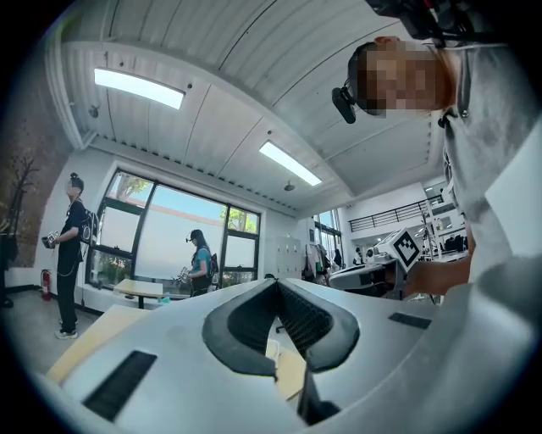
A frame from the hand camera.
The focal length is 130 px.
**Question:** Need depth of the point at (220, 112) from the camera. [centimeters] Number only.
**Answer:** 128

**Question:** The point at (250, 268): how much farther than the point at (179, 247) in centimeters? Number only.
**Answer:** 78

**Question:** Find the depth of the point at (251, 162). [centimeters] Number only.
**Answer:** 217

